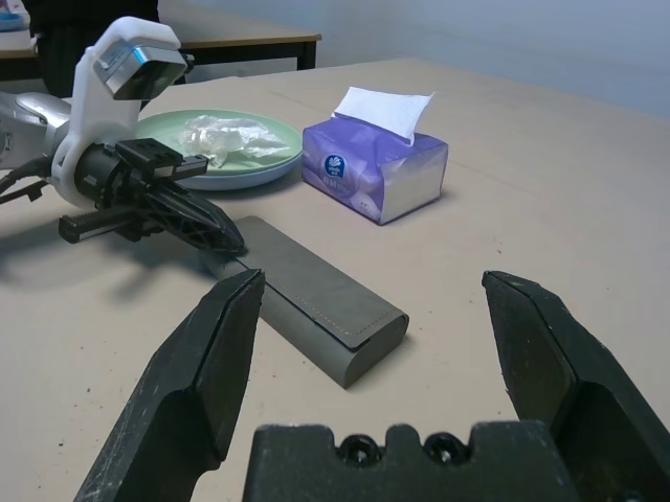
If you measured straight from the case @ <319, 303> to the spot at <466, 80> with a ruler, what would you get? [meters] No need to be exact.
0.95 meters
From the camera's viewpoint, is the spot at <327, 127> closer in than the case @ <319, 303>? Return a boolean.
False
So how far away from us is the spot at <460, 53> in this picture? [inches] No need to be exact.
61 inches
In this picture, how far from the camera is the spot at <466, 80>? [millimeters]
1010 millimeters
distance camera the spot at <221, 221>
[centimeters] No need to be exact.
28 centimeters
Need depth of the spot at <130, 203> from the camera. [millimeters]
273 millimeters
